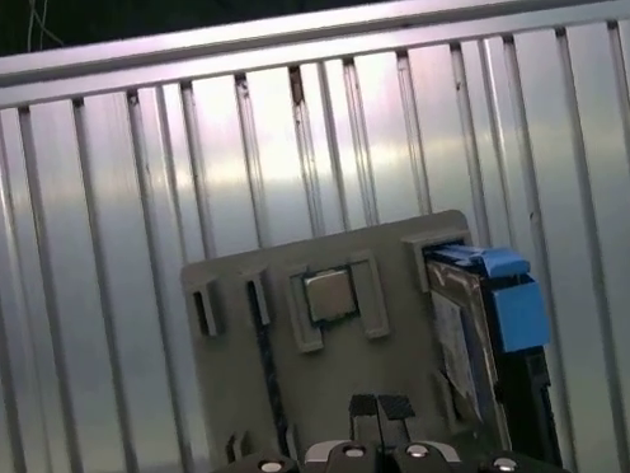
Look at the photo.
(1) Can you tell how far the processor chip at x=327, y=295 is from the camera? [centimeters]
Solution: 35.0 centimeters.
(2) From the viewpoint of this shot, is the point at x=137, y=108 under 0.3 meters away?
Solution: No.
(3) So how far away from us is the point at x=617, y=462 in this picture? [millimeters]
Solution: 359 millimeters.
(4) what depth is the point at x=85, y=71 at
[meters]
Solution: 0.378 meters.
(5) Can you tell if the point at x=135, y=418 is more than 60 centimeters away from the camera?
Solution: No.
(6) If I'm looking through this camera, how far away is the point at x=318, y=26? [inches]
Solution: 14.3 inches.
